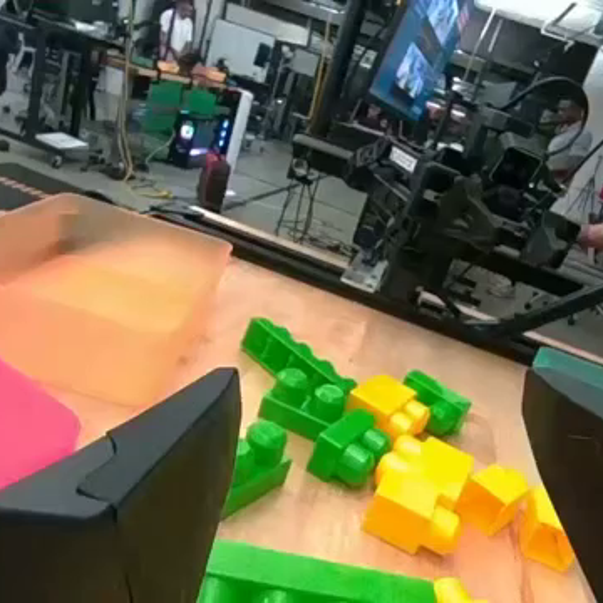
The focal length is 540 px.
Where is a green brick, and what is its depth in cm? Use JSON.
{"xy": [350, 449], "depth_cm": 37.6}
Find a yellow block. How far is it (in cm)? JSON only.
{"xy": [496, 488], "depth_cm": 38.4}
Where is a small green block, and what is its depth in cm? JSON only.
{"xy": [262, 468], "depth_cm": 34.2}
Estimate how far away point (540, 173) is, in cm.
59.6
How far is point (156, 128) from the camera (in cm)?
448.7
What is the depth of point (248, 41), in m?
4.544
